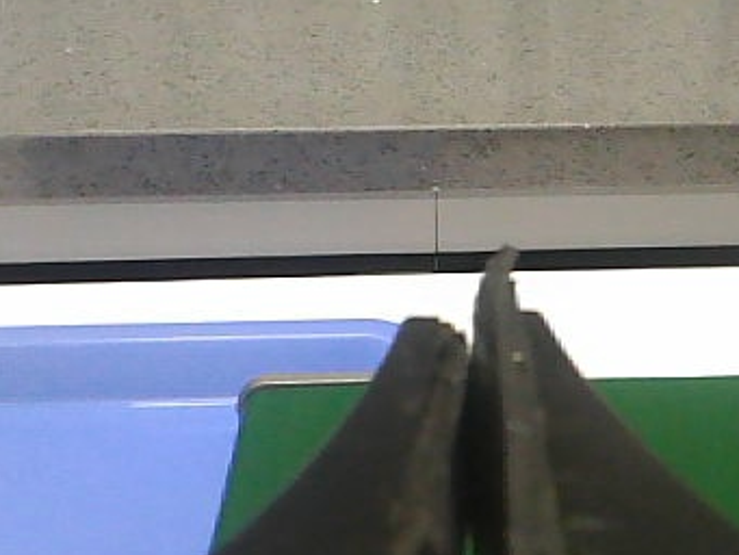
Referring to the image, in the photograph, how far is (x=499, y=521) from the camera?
0.09 meters

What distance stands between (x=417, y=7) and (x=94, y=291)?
0.28 metres

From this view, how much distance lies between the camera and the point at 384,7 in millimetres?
708

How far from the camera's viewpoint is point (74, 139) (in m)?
0.57

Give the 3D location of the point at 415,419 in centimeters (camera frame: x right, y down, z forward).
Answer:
(0.4, 1.2, 9.1)

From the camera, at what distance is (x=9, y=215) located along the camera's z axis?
0.61 m

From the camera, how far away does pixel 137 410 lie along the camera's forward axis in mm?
532

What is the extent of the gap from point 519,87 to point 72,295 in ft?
0.90

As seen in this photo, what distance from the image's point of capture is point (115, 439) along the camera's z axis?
20.41 inches

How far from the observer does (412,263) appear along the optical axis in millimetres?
619

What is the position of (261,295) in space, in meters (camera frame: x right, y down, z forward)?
(-0.060, 0.010, 0.606)

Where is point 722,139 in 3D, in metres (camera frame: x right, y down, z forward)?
(0.187, -0.072, 0.547)

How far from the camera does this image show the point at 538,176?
1.882 feet

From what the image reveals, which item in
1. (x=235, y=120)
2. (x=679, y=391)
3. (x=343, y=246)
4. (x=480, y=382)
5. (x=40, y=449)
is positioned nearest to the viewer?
(x=480, y=382)

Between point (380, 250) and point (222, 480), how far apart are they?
0.574 ft

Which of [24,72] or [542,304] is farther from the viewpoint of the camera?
[24,72]

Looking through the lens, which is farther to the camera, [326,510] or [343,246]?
[343,246]

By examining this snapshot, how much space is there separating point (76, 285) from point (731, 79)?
0.39m

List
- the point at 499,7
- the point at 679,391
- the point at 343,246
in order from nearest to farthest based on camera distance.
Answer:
the point at 679,391, the point at 343,246, the point at 499,7

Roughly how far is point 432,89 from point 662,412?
0.834ft

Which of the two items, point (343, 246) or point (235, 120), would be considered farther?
point (343, 246)

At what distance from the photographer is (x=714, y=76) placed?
0.58 m

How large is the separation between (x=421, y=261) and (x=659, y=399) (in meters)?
0.23
